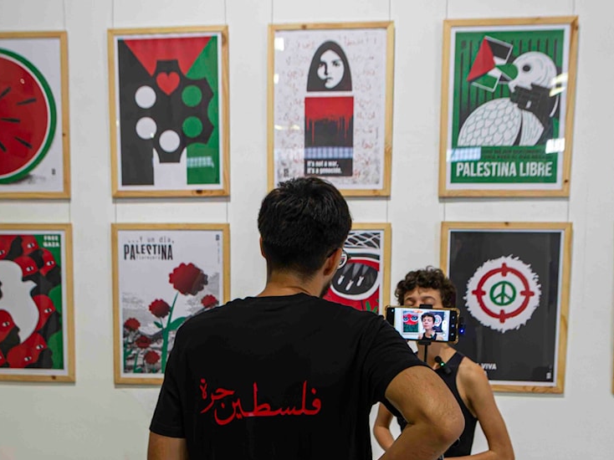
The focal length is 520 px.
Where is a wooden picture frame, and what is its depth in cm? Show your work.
Pixel: (508, 106)
Edge pixels: (498, 195), (516, 19)
Size in the image = sqrt((516 - 498)^2 + (195 - 19)^2) = 177 px
True size ≈ 67.5 cm
Depth = focal length * true size / size in the image = 520 * 67.5 / 177 = 198.3 cm
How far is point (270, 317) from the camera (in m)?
1.166
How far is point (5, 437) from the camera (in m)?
2.252
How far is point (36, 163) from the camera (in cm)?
215.6
